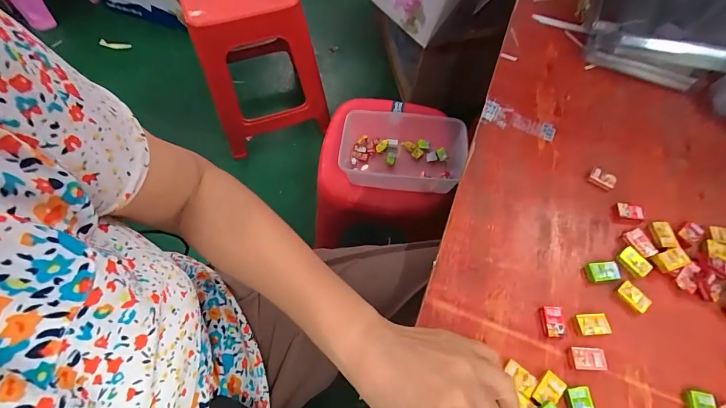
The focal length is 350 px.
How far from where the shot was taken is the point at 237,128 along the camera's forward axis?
3.447ft

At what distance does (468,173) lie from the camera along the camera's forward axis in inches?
14.58

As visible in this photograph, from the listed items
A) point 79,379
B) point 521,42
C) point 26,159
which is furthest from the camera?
point 521,42

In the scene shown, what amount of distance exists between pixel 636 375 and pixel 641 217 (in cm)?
14.8

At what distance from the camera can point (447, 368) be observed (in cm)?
22.8

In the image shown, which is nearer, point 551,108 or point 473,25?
point 551,108

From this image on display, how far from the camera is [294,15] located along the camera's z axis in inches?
32.67

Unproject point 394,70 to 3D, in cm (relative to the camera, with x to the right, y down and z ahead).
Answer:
(12.1, -50.6, 132.0)

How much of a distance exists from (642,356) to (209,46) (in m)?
0.983

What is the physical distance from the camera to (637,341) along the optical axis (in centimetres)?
29.5

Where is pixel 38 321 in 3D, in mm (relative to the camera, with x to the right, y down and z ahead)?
(-146, 53, 157)

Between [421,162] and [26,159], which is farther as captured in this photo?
[421,162]

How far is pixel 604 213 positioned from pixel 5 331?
0.445m

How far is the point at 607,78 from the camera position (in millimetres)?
434

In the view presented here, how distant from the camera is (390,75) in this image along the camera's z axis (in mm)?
1380

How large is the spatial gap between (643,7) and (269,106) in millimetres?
1179

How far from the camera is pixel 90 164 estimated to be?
191 mm

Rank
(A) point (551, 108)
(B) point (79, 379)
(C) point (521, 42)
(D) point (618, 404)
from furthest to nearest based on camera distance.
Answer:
(C) point (521, 42), (A) point (551, 108), (D) point (618, 404), (B) point (79, 379)

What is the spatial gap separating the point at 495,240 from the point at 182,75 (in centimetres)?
158.8

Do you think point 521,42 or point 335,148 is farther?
point 335,148

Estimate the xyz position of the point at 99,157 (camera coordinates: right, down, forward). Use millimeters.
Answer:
(-148, -26, 196)

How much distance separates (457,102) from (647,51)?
124.4 cm

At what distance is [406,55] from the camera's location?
1174 millimetres
